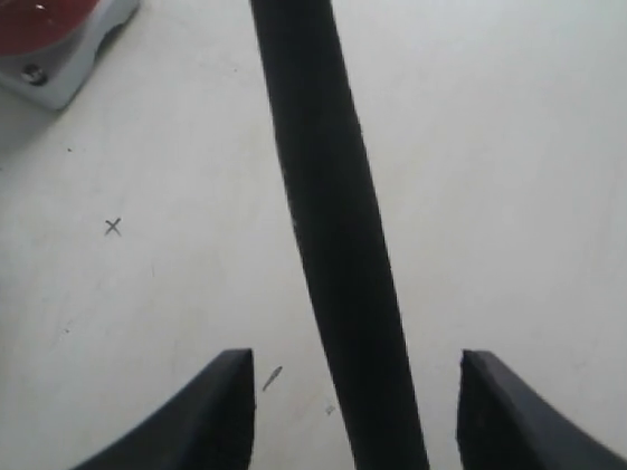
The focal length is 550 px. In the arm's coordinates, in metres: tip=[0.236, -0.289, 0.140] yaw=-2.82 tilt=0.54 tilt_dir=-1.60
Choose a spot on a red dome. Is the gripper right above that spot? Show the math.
Red dome: at (34, 25)
Spot straight below the gripper: (294, 353)
Gap right in the image ≈ -0.114 m
Gap up in the image ≈ 0.138 m
Image right, in the arm's axes = (cos(yaw), sin(yaw)) = (cos(-2.82), sin(-2.82)) = (-0.949, -0.316)
Image up, in the arm's axes = (-sin(yaw), cos(yaw)) = (0.316, -0.949)
Move = gap right × image right + gap up × image up = -0.114 × (-0.949, -0.316) + 0.138 × (0.316, -0.949) = (0.152, -0.095) m
Goal = tip + move = (0.236, -0.289) + (0.152, -0.095) = (0.388, -0.384) m
Length of the move = √(0.152² + (-0.095)²) = 0.179 m
Lined up (within 0.02 m)? 0.179 ≥ 0.02, so no
